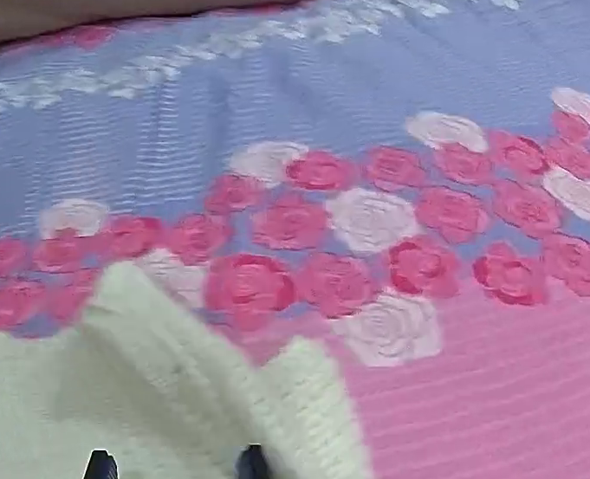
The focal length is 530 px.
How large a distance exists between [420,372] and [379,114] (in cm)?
15.6

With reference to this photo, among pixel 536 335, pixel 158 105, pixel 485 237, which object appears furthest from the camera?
pixel 158 105

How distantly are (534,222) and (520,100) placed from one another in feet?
0.34

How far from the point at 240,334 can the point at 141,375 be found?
2.39 inches

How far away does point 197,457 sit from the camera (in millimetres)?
115

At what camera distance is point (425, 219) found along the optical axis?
0.729 ft

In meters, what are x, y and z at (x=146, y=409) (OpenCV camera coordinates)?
(-0.037, 0.043, 0.126)

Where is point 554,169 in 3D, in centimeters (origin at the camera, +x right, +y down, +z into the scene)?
(13.1, -4.0, 24.6)

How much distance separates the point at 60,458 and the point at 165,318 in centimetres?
4.8

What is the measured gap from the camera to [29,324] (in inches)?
7.89

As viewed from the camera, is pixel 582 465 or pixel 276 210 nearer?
pixel 582 465

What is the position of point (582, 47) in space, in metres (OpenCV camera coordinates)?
(0.213, -0.146, 0.332)

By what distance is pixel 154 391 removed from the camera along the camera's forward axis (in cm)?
12.7

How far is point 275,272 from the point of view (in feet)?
0.69

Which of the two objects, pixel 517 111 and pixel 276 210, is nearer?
pixel 276 210

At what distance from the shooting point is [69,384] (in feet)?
0.47

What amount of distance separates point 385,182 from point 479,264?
6.0cm

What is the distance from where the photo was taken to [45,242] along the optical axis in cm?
24.0

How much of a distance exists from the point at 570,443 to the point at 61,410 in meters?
0.16

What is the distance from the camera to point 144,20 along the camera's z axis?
17.30 inches

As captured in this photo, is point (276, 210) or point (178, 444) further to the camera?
point (276, 210)

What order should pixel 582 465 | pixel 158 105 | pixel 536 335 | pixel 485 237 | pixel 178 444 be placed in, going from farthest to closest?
pixel 158 105 > pixel 485 237 > pixel 536 335 > pixel 582 465 > pixel 178 444

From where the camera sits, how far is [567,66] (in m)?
0.32
